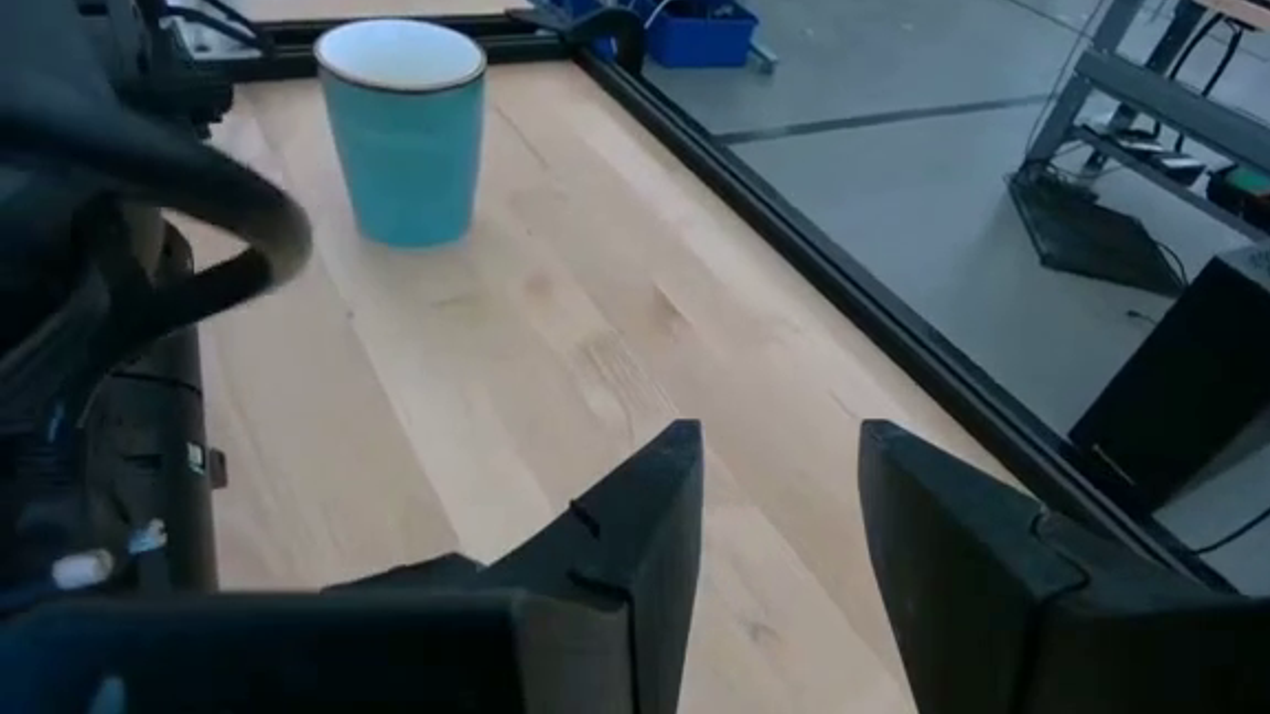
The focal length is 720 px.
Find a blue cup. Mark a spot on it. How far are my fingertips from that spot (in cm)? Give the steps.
Where the fingertips would meet: at (777, 446), depth ≈ 10.9 cm
Blue cup: at (400, 65), depth ≈ 40.0 cm
Forward = object depth − fingertip depth = 40.0 − 10.9 = 29.1 cm
Right of the fingertips ≈ -18.4 cm
Down from the fingertips ≈ -16.6 cm
Distance = √(forward² + right² + down²) = √(29.1² + (-18.4)² + (-16.6)²) = 38.2 cm
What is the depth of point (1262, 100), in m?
2.437
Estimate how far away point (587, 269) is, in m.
0.489
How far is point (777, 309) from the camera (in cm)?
50.3
